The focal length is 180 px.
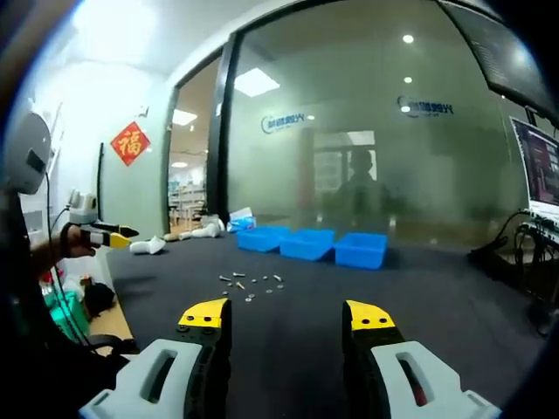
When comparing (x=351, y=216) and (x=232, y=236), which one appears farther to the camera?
(x=232, y=236)

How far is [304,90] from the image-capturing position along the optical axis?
723 mm

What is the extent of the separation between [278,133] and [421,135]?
631 millimetres

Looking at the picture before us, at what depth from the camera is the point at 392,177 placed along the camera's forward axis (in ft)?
1.93

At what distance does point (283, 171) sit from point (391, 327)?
0.81 meters

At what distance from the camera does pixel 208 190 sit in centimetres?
104.6

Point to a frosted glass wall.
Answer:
(367, 131)

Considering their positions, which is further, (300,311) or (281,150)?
(281,150)

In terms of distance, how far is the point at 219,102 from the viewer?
37.78 inches

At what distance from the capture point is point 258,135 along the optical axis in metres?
0.88

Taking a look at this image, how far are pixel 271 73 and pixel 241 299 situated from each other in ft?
3.50

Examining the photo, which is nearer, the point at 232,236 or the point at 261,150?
the point at 232,236

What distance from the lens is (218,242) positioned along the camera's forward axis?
0.67m

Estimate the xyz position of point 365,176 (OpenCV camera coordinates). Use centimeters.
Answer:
(29.0, -14.5, 64.2)

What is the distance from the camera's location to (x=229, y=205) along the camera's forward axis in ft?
3.44

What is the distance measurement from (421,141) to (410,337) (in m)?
0.64

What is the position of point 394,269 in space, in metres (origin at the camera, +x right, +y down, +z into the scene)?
(0.246, 0.125, 0.366)

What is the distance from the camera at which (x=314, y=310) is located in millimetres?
247
